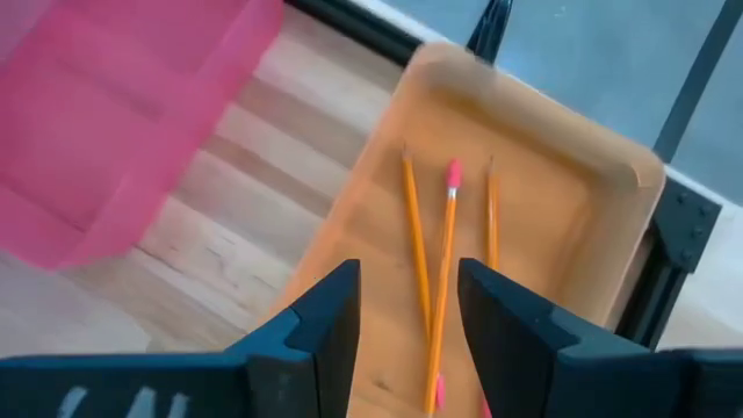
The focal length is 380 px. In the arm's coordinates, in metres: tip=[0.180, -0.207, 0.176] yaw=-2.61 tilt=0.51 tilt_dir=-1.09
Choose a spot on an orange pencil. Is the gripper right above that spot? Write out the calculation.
Orange pencil: at (455, 170)
Going straight down, the gripper lands at: (385, 270)
Error right in the image ≈ 0.054 m
Error up in the image ≈ 0.078 m
Image right, in the arm's axes = (cos(yaw), sin(yaw)) = (cos(-2.61), sin(-2.61)) = (-0.862, -0.507)
Image up, in the arm's axes = (-sin(yaw), cos(yaw)) = (0.507, -0.862)
Move = error right × image right + error up × image up = 0.054 × (-0.862, -0.507) + 0.078 × (0.507, -0.862) = (-0.007, -0.095) m
Goal = tip + move = (0.180, -0.207) + (-0.007, -0.095) = (0.173, -0.302) m
Distance to move = √((-0.007)² + (-0.095)²) = 0.095 m
Lined up (within 0.02 m)? 0.095 ≥ 0.02, so no
